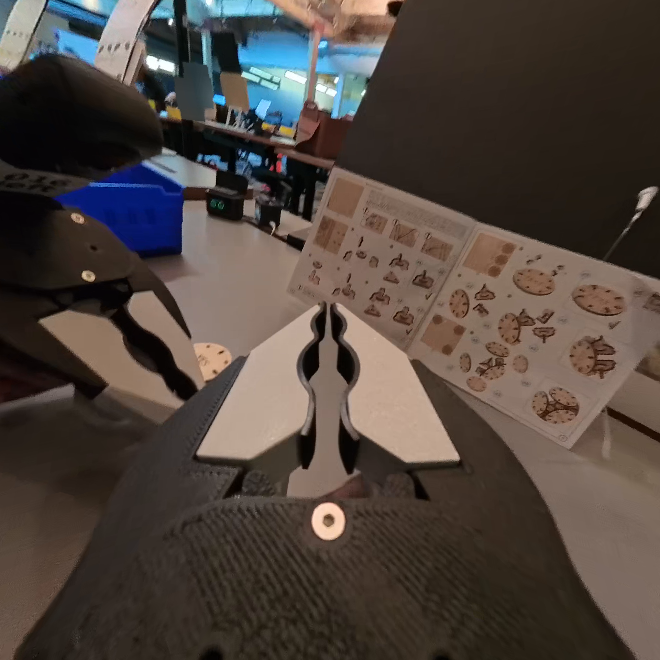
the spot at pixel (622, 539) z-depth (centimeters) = 20.9
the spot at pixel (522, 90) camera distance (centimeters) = 29.3
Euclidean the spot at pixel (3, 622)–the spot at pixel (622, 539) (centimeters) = 37.7
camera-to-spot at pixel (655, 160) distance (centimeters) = 25.0
